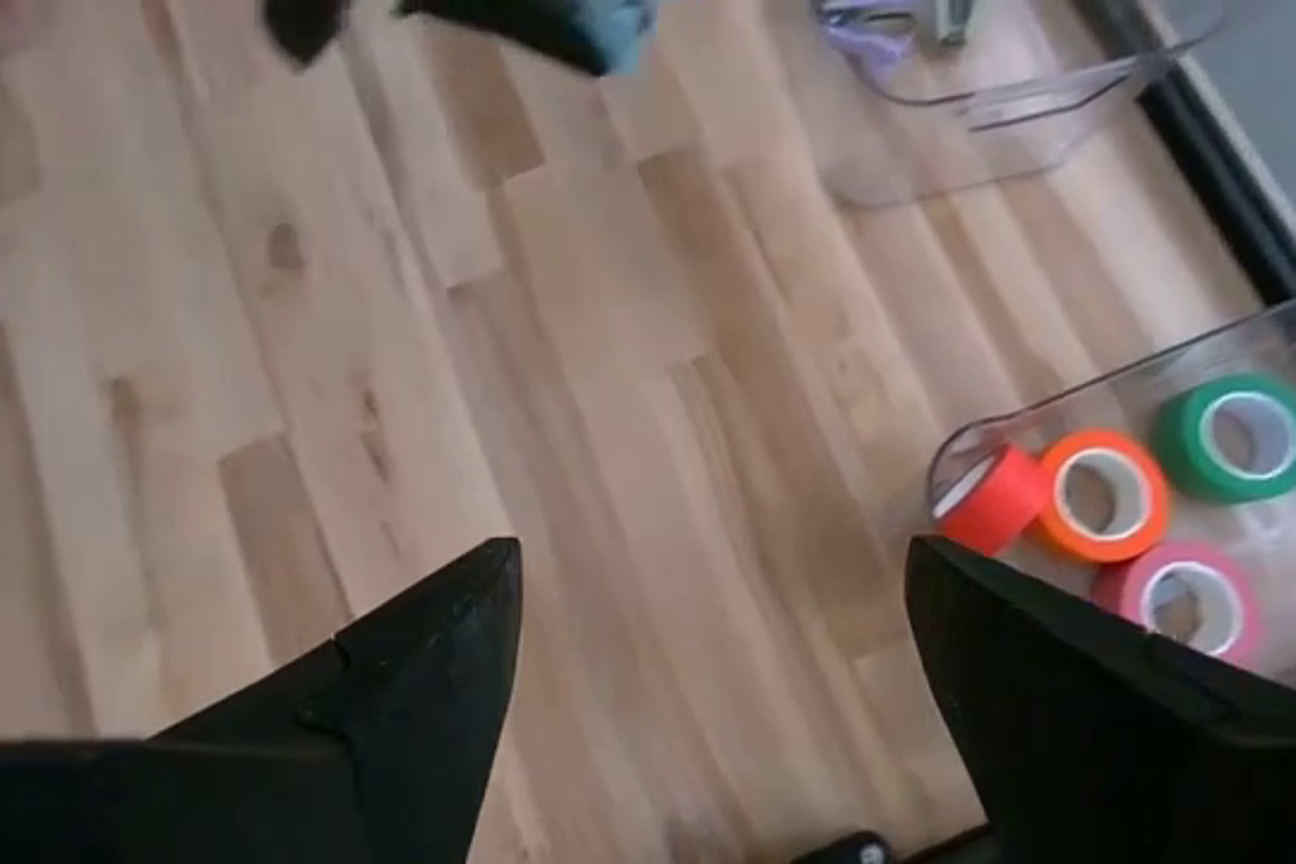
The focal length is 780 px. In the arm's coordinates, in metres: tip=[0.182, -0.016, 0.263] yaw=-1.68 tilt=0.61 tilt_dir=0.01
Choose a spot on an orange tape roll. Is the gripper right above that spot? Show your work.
Orange tape roll: pixel (1095, 452)
Going straight down, the gripper lands at: (718, 609)
Error right in the picture ≈ 0.178 m
Error up in the picture ≈ 0.073 m
Picture right, in the arm's axes = (cos(yaw), sin(yaw)) = (cos(-1.68), sin(-1.68)) = (-0.109, -0.994)
Picture up, in the arm's axes = (-sin(yaw), cos(yaw)) = (0.994, -0.109)
Move = error right × picture right + error up × picture up = 0.178 × (-0.109, -0.994) + 0.073 × (0.994, -0.109) = (0.053, -0.185) m
Target = tip + move = (0.182, -0.016) + (0.053, -0.185) = (0.235, -0.201) m
Distance to move = √(0.053² + (-0.185)²) = 0.192 m
Lined up (within 0.02 m)? 0.192 ≥ 0.02, so no
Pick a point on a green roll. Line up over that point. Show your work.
Green roll: pixel (1249, 399)
Going straight down, the gripper lands at: (718, 609)
Error right in the picture ≈ 0.255 m
Error up in the picture ≈ 0.098 m
Picture right, in the arm's axes = (cos(yaw), sin(yaw)) = (cos(-1.68), sin(-1.68)) = (-0.109, -0.994)
Picture up, in the arm's axes = (-sin(yaw), cos(yaw)) = (0.994, -0.109)
Move = error right × picture right + error up × picture up = 0.255 × (-0.109, -0.994) + 0.098 × (0.994, -0.109) = (0.070, -0.264) m
Target = tip + move = (0.182, -0.016) + (0.070, -0.264) = (0.252, -0.280) m
Distance to move = √(0.070² + (-0.264)²) = 0.273 m
Lined up before moving (within 0.02 m)? 0.273 ≥ 0.02, so no
